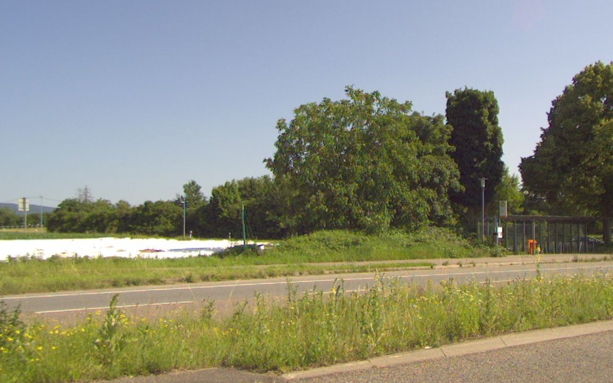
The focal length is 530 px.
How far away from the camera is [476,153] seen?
42.9 metres

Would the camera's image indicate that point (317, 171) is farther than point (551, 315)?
Yes

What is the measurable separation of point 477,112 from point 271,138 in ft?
57.4

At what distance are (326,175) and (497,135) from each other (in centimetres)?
1771

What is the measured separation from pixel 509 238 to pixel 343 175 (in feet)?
44.0

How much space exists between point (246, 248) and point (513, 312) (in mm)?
19334

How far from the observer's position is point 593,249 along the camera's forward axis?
36062mm

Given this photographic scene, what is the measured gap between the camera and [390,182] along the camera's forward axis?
32.3 meters

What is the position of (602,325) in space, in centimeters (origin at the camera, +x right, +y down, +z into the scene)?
(422, 183, 747)

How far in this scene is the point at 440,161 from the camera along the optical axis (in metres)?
39.2

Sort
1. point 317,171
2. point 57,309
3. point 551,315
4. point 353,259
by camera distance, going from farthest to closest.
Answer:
point 317,171 → point 353,259 → point 57,309 → point 551,315

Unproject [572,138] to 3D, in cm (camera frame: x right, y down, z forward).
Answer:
(1996, -376, 4000)

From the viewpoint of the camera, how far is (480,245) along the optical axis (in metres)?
32.1

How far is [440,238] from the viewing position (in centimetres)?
3297

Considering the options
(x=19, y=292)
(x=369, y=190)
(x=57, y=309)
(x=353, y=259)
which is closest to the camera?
(x=57, y=309)

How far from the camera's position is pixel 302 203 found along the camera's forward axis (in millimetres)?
36604

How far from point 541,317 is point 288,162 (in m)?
32.4

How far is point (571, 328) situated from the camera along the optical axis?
7.17 metres

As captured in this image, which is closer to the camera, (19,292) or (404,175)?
(19,292)

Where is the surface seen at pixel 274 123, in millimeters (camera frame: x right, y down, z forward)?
(-2015, -4190, 34725)

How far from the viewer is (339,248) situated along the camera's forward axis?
27.2 meters

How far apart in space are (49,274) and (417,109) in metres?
31.6
